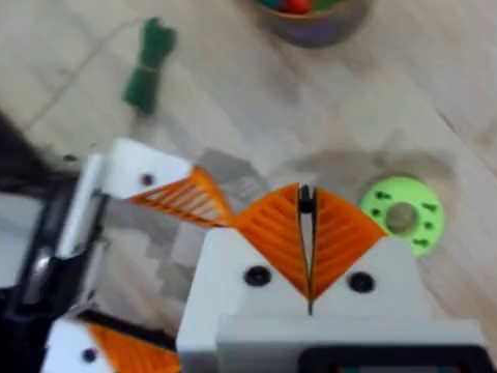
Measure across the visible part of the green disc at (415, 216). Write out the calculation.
True span ≈ 9.1 cm
Opposite edges: (375, 183), (440, 236)
Span in the image = √((440 - 375)² + (236 - 183)²) = 84 px
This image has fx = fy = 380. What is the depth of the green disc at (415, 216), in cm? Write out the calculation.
Distance from the camera = focal length × true span / span in the image = 380 × 9.1 / 84 = 41.2 cm
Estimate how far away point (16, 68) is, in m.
0.433
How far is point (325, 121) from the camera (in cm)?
42.4
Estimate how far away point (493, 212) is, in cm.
42.4
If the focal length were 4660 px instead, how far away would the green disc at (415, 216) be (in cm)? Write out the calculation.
Distance from the camera = focal length × true span / span in the image = 4660 × 9.1 / 84 = 504.8 cm
